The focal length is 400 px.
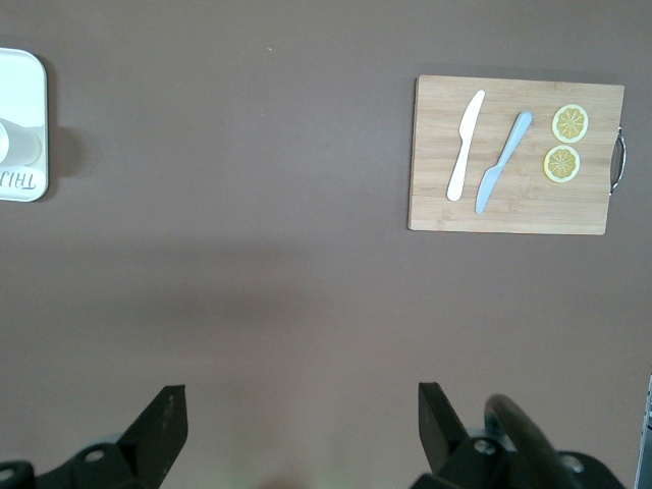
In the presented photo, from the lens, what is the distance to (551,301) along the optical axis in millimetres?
675

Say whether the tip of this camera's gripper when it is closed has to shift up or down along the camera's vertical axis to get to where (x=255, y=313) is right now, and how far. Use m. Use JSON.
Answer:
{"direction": "down", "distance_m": 0.051}

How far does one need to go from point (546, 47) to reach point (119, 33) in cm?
65.5

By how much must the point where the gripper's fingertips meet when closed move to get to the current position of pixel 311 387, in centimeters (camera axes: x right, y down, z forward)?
(-1.9, 18.4, 51.3)

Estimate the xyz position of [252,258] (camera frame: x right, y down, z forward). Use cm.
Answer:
(-12.3, 2.0, 64.0)

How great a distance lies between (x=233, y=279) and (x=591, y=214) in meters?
0.600

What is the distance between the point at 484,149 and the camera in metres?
0.622

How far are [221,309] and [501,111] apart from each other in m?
0.549

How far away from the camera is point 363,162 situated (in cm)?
62.7

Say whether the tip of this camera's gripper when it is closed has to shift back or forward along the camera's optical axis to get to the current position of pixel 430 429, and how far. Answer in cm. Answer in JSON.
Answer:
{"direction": "back", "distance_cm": 3.1}

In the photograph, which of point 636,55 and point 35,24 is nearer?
point 35,24

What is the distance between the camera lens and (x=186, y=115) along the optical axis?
0.603 meters

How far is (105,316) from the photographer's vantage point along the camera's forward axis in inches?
25.29

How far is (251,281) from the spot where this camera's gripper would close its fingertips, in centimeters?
49.5

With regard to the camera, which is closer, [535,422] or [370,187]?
[370,187]

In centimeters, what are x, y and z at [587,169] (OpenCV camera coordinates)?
(42.2, -12.5, 63.6)

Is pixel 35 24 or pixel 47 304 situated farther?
pixel 47 304

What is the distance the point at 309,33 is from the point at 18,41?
0.427m

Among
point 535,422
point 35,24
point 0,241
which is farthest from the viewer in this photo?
point 535,422

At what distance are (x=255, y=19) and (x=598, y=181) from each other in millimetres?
603

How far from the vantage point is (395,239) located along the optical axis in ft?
2.123

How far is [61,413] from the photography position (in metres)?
0.662

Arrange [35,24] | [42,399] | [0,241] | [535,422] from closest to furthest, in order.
1. [35,24]
2. [0,241]
3. [42,399]
4. [535,422]

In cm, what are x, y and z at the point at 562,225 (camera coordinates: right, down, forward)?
(38.9, -3.4, 64.9)

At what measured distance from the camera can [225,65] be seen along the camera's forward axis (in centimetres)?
59.5

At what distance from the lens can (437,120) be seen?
612 millimetres

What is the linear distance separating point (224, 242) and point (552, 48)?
60.4 cm
